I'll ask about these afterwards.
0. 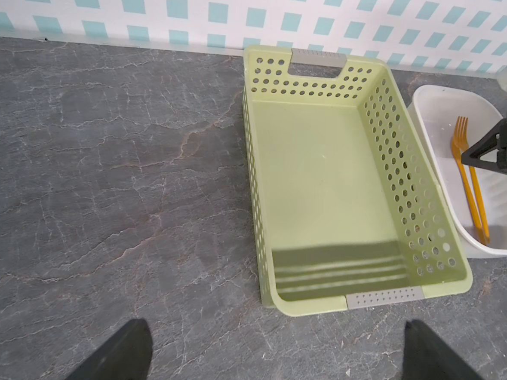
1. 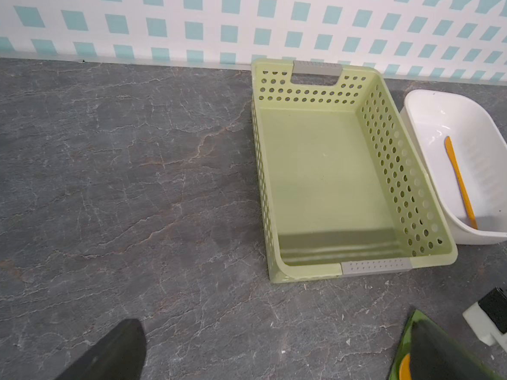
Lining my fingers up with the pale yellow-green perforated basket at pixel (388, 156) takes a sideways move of 0.177 m to the right.
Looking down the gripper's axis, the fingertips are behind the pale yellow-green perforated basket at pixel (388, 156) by 0.338 m.
